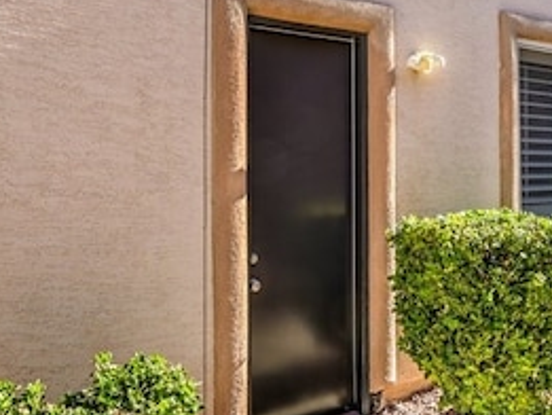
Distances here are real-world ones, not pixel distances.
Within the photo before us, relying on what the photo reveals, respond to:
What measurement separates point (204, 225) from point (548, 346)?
2431 millimetres

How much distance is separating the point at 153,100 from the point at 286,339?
1900 mm

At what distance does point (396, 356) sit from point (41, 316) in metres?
2.46

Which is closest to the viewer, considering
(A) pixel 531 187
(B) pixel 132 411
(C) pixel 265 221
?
(B) pixel 132 411

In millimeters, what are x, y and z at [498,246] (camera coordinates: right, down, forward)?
(1455, 263, 3741)

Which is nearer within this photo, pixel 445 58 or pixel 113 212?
pixel 113 212

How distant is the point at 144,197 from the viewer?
402 centimetres

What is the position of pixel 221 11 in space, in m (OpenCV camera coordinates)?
(-0.33, -1.30, 4.03)

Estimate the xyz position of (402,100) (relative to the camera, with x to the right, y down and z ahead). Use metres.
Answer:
(1.02, -0.86, 4.65)

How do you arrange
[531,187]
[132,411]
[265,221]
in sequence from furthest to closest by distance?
[531,187] > [265,221] > [132,411]

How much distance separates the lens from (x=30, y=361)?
3.89 metres

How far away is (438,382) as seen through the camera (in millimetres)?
4076

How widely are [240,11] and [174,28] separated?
0.43m

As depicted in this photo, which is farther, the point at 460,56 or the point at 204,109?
the point at 460,56

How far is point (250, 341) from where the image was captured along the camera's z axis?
4.40 metres

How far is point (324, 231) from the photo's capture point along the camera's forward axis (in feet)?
14.9

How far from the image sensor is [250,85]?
423 cm

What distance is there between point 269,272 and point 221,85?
1331 mm

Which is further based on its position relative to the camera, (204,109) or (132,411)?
(204,109)

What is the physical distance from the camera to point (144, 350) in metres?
4.12

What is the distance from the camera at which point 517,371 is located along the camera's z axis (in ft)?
12.3

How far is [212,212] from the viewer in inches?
164

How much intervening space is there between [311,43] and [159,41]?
1086mm
